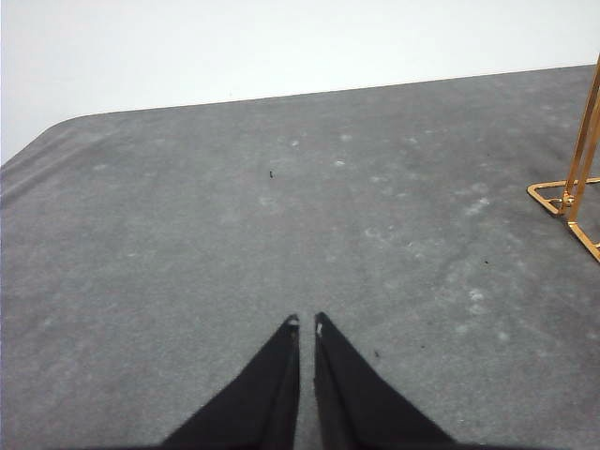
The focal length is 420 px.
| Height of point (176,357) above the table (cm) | 0 |
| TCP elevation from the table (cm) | 12 |
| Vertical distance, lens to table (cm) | 21 |
